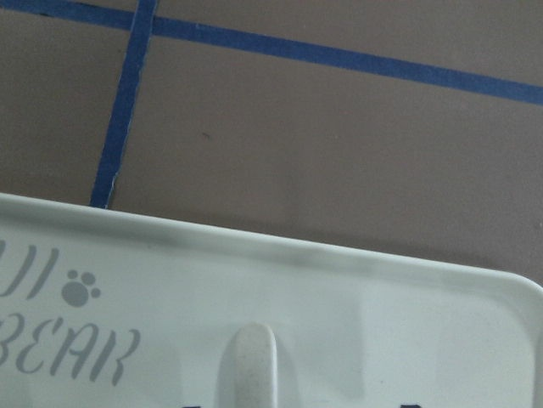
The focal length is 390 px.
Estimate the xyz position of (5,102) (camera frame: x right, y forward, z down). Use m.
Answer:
(-0.124, 0.183, -0.048)

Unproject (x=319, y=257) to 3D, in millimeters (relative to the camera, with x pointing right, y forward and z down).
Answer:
(21, 178, 23)

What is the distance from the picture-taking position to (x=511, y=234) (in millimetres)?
189

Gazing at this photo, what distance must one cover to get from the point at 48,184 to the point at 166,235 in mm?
60

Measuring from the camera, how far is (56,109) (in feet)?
0.603

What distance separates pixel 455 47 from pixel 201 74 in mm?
129

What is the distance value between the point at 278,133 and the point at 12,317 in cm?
14.2

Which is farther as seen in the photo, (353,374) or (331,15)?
(331,15)

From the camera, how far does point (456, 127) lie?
195mm

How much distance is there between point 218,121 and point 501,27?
15.5 cm

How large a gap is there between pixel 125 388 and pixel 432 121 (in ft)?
0.610

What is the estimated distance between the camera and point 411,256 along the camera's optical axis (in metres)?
0.185

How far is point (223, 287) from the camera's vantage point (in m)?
0.175

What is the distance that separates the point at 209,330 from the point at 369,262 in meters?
0.077

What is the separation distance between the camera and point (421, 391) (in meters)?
0.174

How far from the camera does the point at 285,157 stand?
187 millimetres

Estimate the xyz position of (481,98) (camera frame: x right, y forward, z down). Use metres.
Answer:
(0.105, 0.198, -0.054)

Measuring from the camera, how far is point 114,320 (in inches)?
6.71

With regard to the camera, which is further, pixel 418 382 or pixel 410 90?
pixel 410 90

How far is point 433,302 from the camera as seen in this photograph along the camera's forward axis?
0.179 metres

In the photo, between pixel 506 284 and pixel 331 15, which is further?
pixel 331 15
